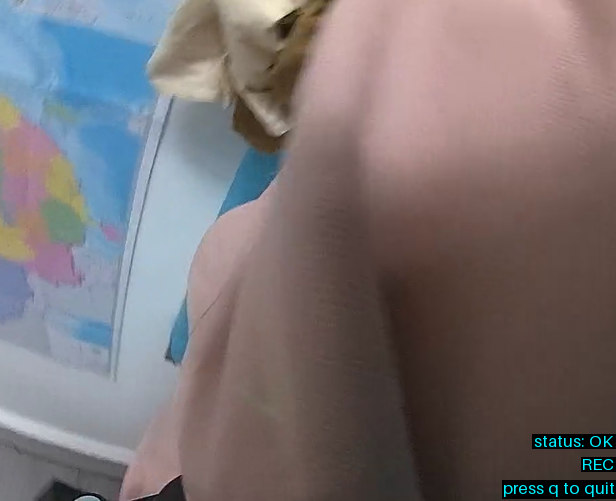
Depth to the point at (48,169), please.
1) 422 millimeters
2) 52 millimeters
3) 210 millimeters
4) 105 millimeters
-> 1
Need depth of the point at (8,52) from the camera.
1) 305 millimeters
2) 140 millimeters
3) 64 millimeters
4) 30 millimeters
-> 1
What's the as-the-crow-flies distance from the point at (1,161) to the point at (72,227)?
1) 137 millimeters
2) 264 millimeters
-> 1
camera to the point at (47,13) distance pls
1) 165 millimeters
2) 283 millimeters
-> 2
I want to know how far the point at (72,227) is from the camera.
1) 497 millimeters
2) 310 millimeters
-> 1
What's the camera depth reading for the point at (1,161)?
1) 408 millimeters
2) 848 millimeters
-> 1
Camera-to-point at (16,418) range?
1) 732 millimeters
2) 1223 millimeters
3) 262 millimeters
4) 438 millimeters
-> 2
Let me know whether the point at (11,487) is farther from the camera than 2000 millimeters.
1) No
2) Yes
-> 1
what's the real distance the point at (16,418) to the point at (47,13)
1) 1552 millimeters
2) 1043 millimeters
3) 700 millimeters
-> 1
